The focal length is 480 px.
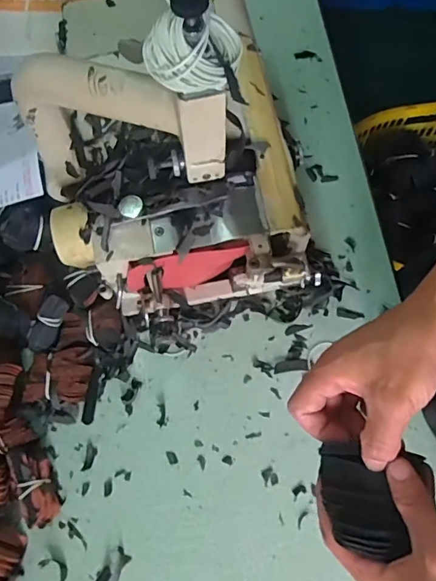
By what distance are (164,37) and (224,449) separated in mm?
422

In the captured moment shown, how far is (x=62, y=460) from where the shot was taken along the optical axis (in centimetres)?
54.0

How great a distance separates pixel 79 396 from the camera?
0.54 meters

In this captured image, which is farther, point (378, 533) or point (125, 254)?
point (125, 254)

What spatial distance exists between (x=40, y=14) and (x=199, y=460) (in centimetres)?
67.4

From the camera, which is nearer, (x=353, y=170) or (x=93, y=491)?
(x=93, y=491)

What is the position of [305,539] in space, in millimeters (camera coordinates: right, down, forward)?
(91, 261, 517)

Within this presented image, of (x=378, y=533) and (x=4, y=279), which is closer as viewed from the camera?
(x=378, y=533)

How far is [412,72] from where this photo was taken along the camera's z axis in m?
1.64

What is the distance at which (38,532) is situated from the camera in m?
0.52

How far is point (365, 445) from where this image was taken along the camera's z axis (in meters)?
0.32

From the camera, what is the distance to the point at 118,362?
56.9cm

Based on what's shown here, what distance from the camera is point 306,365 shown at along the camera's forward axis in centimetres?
57.0

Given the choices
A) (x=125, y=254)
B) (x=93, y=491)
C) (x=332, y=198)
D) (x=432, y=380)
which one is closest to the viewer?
(x=432, y=380)

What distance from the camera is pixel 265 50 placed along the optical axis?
690mm

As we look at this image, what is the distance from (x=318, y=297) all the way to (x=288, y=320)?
4.7 centimetres

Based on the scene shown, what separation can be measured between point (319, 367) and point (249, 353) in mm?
233

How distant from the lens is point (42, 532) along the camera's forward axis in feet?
1.69

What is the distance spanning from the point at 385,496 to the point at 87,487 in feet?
1.09

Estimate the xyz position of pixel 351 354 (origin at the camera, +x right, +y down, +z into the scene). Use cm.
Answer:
(9.1, 4.3, 33.2)

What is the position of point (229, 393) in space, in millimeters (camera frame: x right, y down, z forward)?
(13, 119, 561)

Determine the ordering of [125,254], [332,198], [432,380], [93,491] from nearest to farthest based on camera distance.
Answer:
[432,380], [125,254], [93,491], [332,198]

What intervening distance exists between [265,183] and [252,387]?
0.774ft
